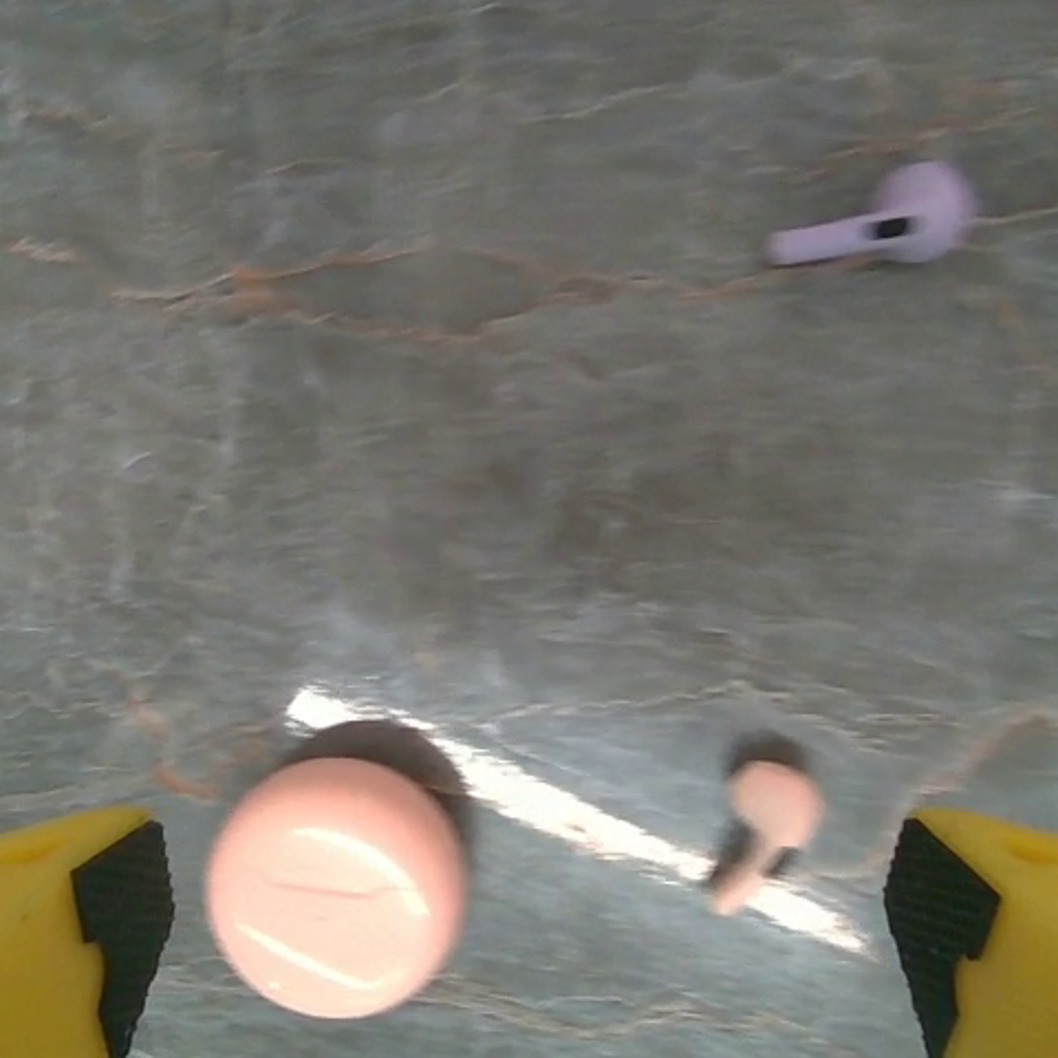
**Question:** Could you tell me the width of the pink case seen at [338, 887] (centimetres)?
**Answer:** Just about 5 centimetres.

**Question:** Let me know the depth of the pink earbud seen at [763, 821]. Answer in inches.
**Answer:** It's 6 inches away.

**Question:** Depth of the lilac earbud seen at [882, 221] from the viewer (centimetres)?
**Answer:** Its depth is about 14 centimetres.

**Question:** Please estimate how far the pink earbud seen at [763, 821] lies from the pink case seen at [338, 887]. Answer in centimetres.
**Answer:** It's about 8 centimetres.

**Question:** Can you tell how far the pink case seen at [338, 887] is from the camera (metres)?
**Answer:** It's 0.16 metres away.

